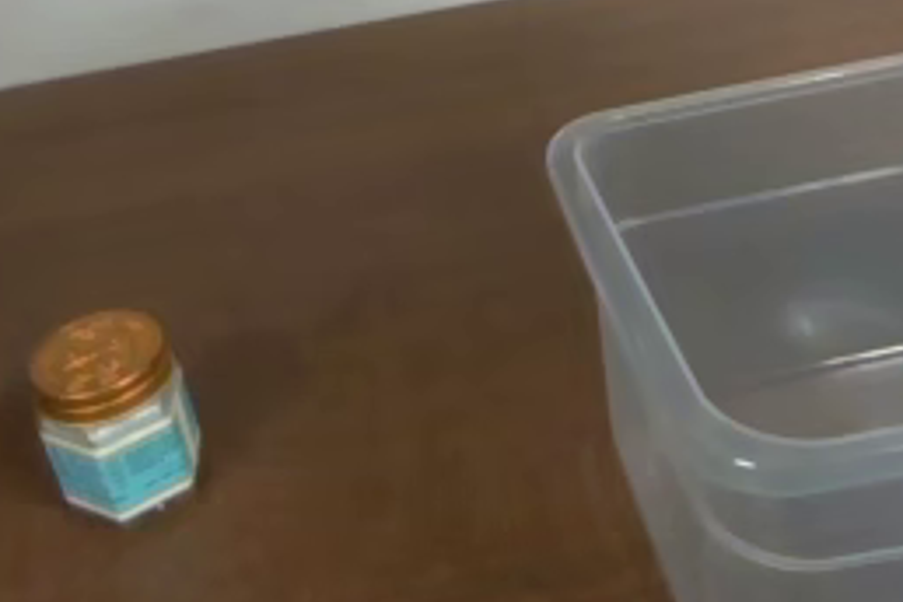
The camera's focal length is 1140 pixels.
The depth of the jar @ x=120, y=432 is 315 millimeters.
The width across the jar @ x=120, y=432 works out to 41 millimeters.
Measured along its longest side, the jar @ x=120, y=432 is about 59 millimeters.
